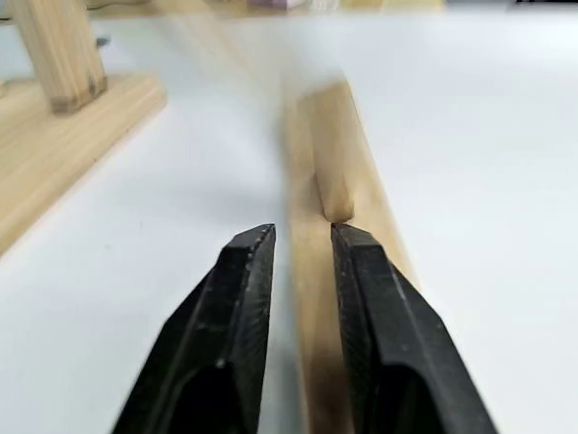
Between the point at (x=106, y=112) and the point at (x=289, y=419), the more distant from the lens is the point at (x=106, y=112).
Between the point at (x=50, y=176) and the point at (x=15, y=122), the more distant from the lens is the point at (x=15, y=122).
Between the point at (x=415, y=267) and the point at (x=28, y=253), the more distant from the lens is the point at (x=28, y=253).
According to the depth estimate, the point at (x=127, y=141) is 21.5cm from the camera.
